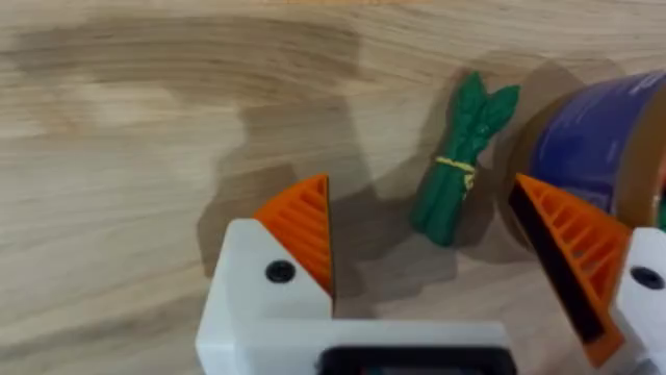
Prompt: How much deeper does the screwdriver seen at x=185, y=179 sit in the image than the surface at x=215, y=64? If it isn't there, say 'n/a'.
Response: n/a

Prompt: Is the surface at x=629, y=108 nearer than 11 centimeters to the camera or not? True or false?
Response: false

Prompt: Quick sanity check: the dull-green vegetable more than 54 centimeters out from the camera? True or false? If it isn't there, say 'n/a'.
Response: false

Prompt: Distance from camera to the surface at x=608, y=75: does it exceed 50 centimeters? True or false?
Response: false

